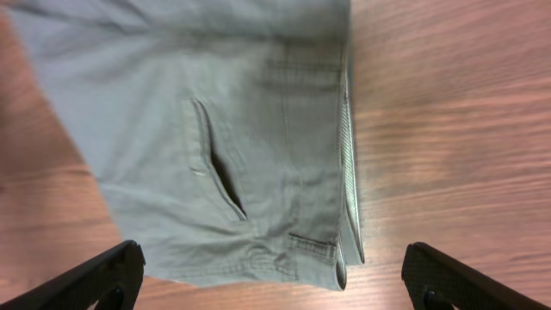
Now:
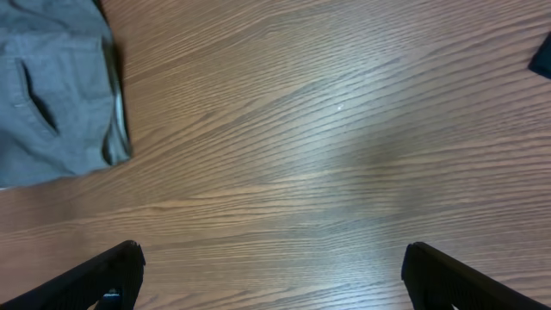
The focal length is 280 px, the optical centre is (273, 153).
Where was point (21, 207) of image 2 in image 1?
out of view
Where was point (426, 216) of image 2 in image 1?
[485, 183]
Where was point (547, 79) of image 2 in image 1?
out of view
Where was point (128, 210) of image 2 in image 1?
[33, 176]
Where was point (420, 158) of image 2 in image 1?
[501, 96]
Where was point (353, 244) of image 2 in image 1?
[371, 218]
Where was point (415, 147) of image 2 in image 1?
[497, 78]
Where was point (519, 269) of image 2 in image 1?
out of view
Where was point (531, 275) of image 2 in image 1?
out of view
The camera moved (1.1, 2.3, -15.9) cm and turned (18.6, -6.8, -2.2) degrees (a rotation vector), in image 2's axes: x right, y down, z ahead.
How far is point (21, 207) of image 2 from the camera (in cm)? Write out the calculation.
Same point in image 1: out of view, so can't triangulate
Depth ≈ 57.6 cm
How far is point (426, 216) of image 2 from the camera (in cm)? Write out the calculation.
Same point in image 1: (485, 183)
Lens distortion: small
Corrected for the turn = (485, 183) rotated by (-18.6, 6.8, 2.2) degrees = (567, 303)
Shift in x = 567 − 426 = 141 px
Pixels from centre = 567 − 273 = 294 px
Depth = (focal length × move right − pixels from centre × move ahead) / shift = (280 × 1.1 − 294 × (-15.9)) / 141 = (308 − (-4674.6)) / 141 = 4982.6 / 141 = 35.3 cm
